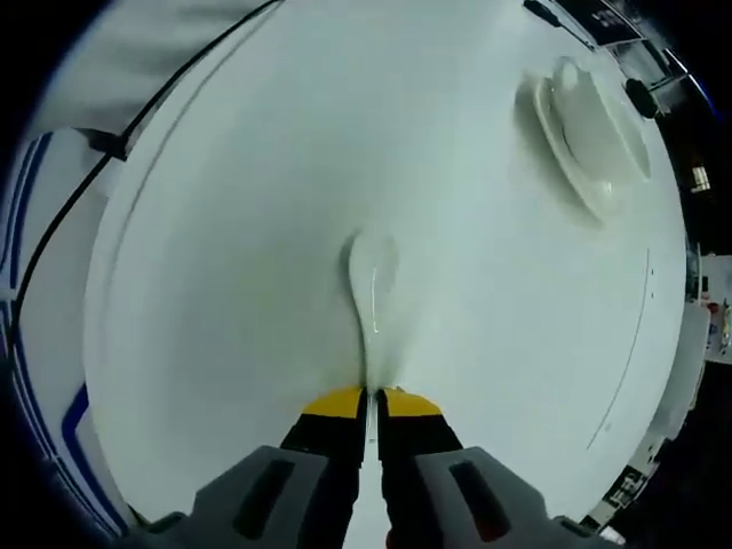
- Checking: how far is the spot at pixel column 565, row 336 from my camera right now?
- I'd say 5.4 inches.
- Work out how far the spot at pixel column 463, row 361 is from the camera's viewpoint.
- It's roughly 5.1 inches from the lens.
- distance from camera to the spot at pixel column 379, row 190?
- Its depth is about 4.9 inches.
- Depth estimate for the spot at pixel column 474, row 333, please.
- That's 5.1 inches.
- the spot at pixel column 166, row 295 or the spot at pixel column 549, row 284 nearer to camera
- I'd say the spot at pixel column 166, row 295.
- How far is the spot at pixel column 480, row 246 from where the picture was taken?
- Maybe 5.1 inches.
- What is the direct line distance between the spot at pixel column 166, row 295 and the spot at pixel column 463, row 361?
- The distance is about 7.3 inches.
